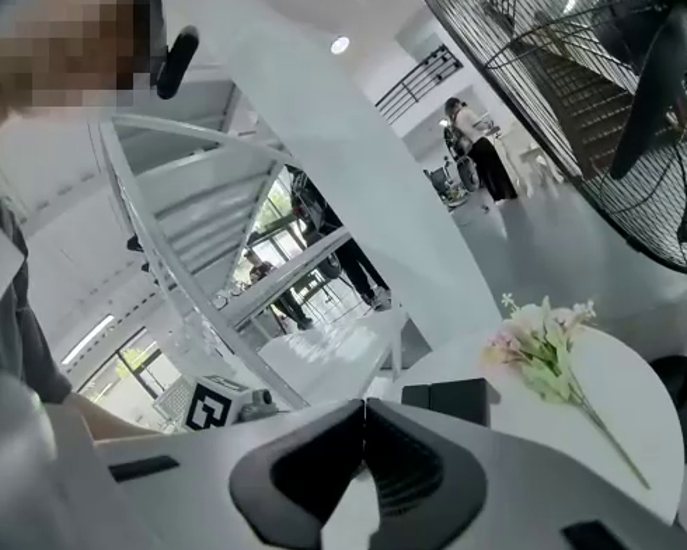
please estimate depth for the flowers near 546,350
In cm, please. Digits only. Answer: 19.6
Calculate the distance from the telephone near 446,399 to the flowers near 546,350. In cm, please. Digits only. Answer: 15.7
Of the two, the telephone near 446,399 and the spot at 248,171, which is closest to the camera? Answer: telephone near 446,399
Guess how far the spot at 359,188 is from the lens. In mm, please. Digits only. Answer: 569
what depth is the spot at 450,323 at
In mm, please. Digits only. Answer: 617
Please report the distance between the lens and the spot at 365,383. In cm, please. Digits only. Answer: 59.5
